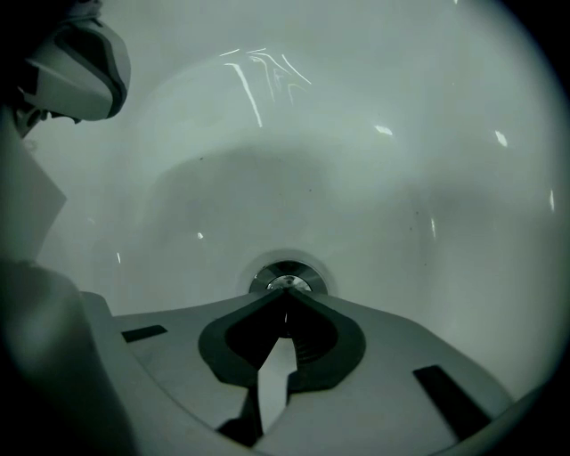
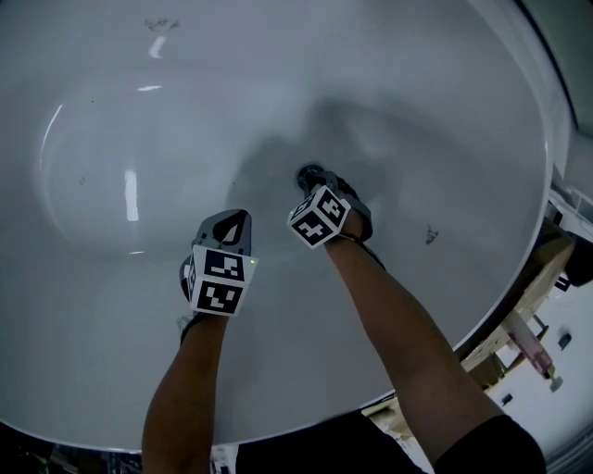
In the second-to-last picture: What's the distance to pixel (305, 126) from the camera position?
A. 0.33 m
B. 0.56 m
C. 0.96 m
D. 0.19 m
D
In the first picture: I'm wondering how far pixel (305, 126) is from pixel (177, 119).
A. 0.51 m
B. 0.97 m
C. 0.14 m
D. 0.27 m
D
